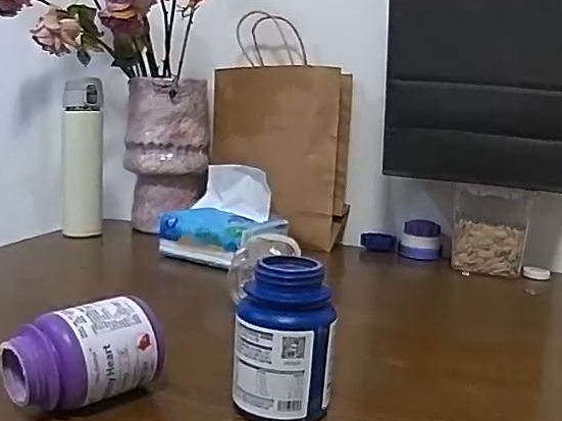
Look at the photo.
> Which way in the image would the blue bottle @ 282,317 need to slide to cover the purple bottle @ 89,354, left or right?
left
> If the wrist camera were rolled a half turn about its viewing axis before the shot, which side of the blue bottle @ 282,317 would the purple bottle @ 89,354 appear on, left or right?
right
